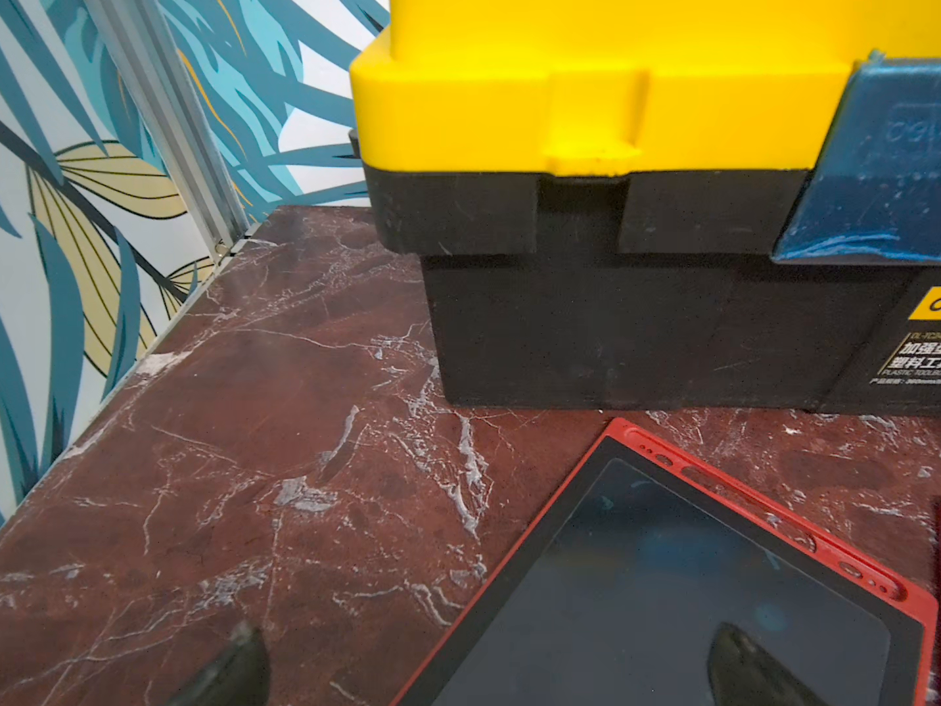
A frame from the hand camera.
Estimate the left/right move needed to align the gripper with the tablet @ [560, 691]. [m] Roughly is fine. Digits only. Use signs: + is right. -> 0.03
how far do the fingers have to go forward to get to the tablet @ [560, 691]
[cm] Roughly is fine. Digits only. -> 3
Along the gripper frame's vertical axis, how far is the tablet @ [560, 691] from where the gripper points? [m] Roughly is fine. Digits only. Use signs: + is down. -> 0.07
